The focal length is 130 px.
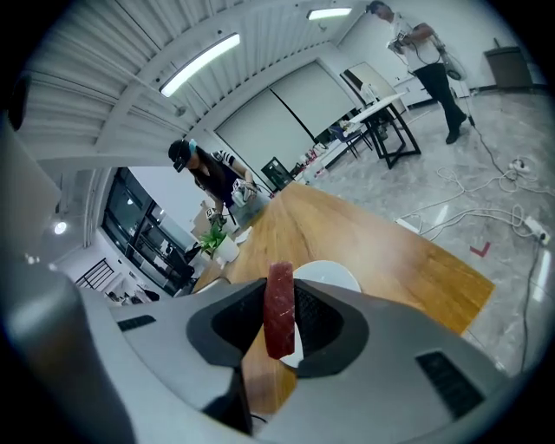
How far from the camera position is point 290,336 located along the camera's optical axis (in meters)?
0.073

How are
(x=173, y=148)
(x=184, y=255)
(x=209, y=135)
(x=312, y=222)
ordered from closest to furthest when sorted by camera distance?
(x=312, y=222)
(x=173, y=148)
(x=209, y=135)
(x=184, y=255)

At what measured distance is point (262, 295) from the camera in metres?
0.092

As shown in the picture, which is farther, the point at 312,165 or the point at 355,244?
the point at 312,165

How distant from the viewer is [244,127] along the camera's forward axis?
286.3 cm

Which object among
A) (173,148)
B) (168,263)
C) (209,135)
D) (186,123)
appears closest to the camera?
(173,148)

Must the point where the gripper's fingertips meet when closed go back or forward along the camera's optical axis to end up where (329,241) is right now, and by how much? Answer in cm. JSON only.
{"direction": "forward", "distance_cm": 14.1}

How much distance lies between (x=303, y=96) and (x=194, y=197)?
3877 mm

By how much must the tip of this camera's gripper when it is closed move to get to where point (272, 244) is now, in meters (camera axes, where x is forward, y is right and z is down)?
(0.315, -0.014, 0.032)

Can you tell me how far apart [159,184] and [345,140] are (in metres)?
4.724

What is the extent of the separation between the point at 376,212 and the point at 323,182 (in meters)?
1.701

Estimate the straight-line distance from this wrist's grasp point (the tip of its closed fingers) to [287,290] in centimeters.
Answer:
2.0

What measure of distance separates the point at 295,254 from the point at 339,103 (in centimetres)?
439.2

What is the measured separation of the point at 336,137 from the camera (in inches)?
122.36

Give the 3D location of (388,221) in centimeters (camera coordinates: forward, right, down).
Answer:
(17.7, 17.9, 0.6)

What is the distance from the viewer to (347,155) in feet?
9.179

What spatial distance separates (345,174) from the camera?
2.197m

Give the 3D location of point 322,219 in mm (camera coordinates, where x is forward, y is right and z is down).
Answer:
(321, 108, 4)

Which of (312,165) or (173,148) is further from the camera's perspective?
(312,165)

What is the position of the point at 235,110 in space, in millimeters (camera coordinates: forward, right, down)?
(2593, -1074, -2639)

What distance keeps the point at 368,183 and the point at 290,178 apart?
149.6cm

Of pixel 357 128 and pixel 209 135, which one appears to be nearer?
pixel 357 128

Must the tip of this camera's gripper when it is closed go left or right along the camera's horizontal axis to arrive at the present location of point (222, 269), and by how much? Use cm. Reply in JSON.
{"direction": "left", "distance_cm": 28.5}

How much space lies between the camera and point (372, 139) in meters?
1.526

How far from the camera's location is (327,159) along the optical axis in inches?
116.81

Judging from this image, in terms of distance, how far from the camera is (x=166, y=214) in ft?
10.860

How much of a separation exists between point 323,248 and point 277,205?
52.5 cm
